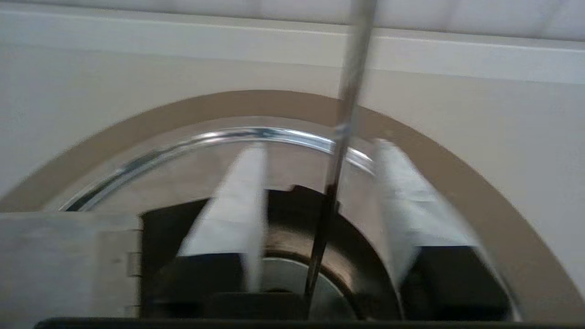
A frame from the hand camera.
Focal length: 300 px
- At what distance from the camera does the lid at (x=183, y=178) appear?
- 7.0 inches
- Find out if pixel (x=545, y=298) is farther than 13 inches from the camera
- no
- What's the spatial distance between pixel (x=552, y=272) and the lid at (x=183, y=178)?
- 8.2 inches
- How far back from the lens is pixel (x=568, y=303)?
- 5.6 inches
- What depth does the camera see pixel (x=550, y=308) at?
- 5.5 inches
- From where this photo was taken, how far away is pixel (x=50, y=194)?
- 6.2 inches
- How far away from the viewer does pixel (x=552, y=272) sit?
- 6.0 inches
- Pixel (x=567, y=309) — depth?
- 5.5 inches
